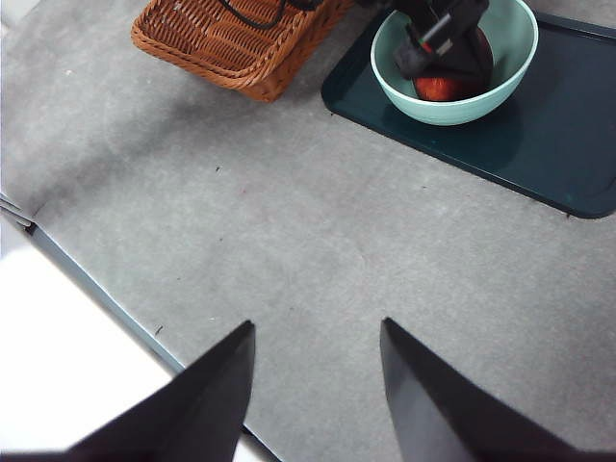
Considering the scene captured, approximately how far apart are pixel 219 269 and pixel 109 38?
1.278 feet

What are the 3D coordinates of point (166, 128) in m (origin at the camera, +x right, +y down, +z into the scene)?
(-0.159, -0.108, 0.465)

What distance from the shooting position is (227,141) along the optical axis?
434 mm

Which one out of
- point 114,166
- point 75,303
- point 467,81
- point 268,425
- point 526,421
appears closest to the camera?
point 526,421

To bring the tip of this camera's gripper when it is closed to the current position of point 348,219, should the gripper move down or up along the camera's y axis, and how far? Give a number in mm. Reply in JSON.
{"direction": "up", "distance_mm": 38}

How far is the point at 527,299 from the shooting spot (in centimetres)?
29.4

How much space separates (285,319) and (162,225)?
0.526ft

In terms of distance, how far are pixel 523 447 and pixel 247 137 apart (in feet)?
1.295

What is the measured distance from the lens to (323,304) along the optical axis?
333 millimetres

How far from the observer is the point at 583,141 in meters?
0.324

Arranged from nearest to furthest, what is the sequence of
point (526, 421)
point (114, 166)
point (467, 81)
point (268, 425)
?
point (526, 421) → point (268, 425) → point (467, 81) → point (114, 166)

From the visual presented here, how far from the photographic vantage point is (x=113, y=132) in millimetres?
488

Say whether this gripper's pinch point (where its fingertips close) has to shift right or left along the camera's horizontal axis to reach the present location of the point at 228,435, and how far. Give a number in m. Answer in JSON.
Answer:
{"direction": "left", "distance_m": 0.020}

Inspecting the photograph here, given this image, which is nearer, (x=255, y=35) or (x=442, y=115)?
(x=442, y=115)

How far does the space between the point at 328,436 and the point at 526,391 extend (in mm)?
131

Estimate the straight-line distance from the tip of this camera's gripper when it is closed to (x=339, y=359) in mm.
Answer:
201

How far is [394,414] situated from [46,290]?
1.367ft

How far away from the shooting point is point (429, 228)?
335mm

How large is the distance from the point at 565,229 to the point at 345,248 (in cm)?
15.8

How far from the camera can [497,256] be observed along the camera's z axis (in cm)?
31.2

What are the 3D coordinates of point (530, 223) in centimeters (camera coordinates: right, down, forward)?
(15.5, -0.4, 31.4)

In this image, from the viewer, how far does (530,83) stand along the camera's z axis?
1.176 feet

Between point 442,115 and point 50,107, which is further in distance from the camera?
point 50,107

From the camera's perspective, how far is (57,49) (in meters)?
0.593

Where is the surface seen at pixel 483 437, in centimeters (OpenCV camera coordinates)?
(2.6, 3.3, 6.9)

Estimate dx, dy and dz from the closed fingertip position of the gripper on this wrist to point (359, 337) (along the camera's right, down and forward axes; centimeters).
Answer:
(3.1, 4.9, 19.2)

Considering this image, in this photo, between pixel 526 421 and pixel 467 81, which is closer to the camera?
pixel 526 421
